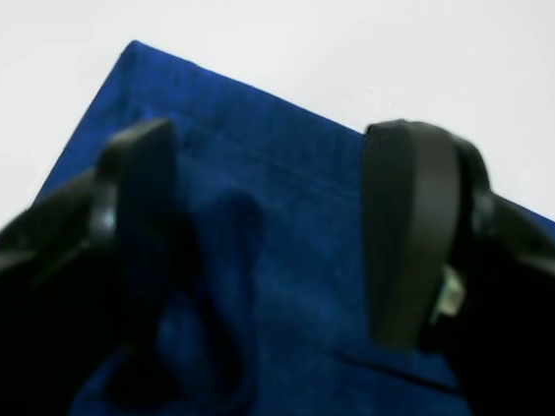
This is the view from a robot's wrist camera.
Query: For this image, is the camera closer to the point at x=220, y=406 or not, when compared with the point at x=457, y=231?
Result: No.
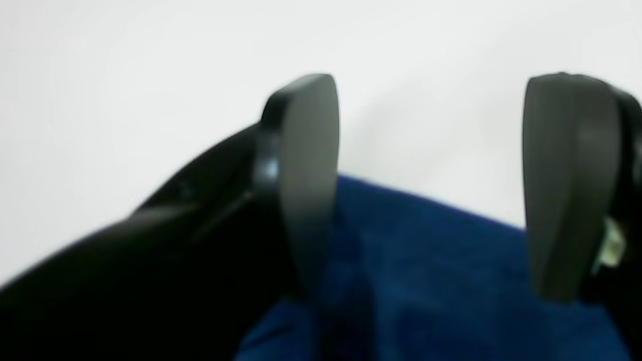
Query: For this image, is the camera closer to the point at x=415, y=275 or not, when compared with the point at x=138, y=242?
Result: No.
